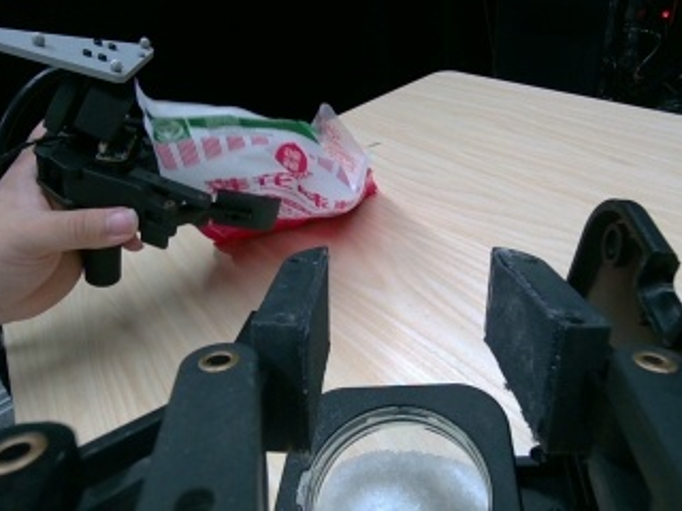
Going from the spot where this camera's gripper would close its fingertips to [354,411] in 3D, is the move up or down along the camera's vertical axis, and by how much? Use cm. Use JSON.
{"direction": "down", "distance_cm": 4.8}

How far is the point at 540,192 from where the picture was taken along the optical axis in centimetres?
38.2

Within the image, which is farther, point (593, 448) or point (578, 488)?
point (578, 488)

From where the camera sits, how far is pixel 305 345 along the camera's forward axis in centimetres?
7.3

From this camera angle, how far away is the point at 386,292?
32.6cm

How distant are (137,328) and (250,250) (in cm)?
10.7

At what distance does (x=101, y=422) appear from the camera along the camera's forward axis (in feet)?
0.956

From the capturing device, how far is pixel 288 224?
40.3 centimetres

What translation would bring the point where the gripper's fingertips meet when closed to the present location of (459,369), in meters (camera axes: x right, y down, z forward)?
(0.053, 0.059, 0.152)

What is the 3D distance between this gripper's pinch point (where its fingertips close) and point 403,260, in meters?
0.241

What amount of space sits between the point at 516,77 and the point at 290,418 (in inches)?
64.51

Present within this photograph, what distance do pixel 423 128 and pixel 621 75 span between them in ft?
5.090

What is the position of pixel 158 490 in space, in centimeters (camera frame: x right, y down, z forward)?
(-1.9, 2.4, 4.8)

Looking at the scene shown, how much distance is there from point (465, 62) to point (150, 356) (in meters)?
1.491

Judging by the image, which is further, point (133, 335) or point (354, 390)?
point (133, 335)

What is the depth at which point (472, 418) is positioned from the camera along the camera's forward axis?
151 millimetres

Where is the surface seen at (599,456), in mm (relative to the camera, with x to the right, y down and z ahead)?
(40, 31, 69)

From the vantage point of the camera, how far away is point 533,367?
77 mm

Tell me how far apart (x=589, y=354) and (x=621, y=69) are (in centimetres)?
198.1

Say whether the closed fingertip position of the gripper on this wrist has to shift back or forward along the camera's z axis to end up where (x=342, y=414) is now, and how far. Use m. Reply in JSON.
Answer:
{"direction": "forward", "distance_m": 0.051}

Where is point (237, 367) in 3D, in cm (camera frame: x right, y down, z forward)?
(-1.5, 1.6, 6.7)

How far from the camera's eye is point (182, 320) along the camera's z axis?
350 mm

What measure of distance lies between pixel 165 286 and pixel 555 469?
33.1 centimetres

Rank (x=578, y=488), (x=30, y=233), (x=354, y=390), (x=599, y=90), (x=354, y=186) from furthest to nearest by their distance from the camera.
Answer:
(x=599, y=90) → (x=354, y=186) → (x=30, y=233) → (x=354, y=390) → (x=578, y=488)

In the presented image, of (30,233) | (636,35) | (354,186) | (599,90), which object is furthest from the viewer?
(636,35)

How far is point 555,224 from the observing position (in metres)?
0.345

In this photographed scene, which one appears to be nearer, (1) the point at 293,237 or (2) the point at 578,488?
(2) the point at 578,488
